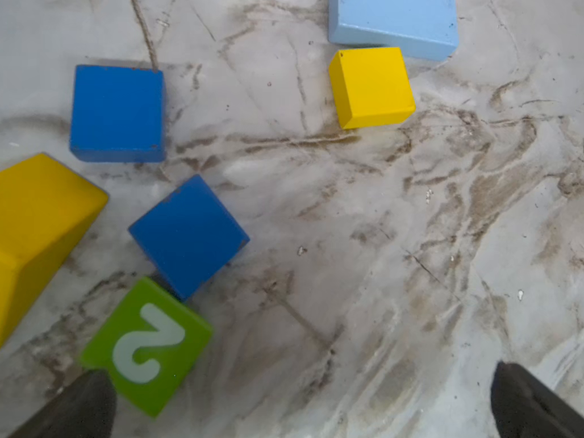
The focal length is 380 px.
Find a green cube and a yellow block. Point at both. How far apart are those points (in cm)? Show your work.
Green cube: at (149, 345), depth ≈ 12.3 cm
Yellow block: at (4, 249), depth ≈ 10.8 cm
Difference in the image plane ≈ 4.7 cm
Depth difference = 12.3 - 10.8 = 1.5 cm
Total distance = sqrt(difference in the image plane^2 + depth difference^2) = sqrt(4.7^2 + 1.5^2) = 4.9 cm
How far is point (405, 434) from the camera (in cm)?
15.0
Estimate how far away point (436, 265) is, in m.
0.169
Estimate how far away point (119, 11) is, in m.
0.162
